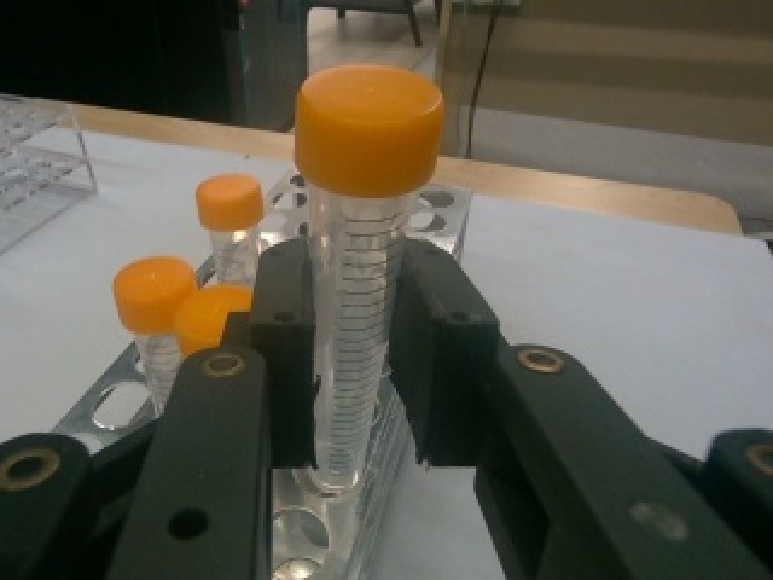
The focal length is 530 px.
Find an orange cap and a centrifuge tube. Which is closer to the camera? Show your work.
Orange cap: pixel (155, 283), depth: about 13.0 cm
Centrifuge tube: pixel (361, 184), depth: about 6.9 cm
Depths: 6.9 < 13.0
Closer to the camera: centrifuge tube
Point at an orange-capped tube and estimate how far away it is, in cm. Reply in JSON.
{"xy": [230, 199], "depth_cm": 16.2}
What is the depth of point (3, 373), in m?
0.28
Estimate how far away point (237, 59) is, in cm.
156.0
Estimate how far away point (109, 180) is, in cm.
45.2
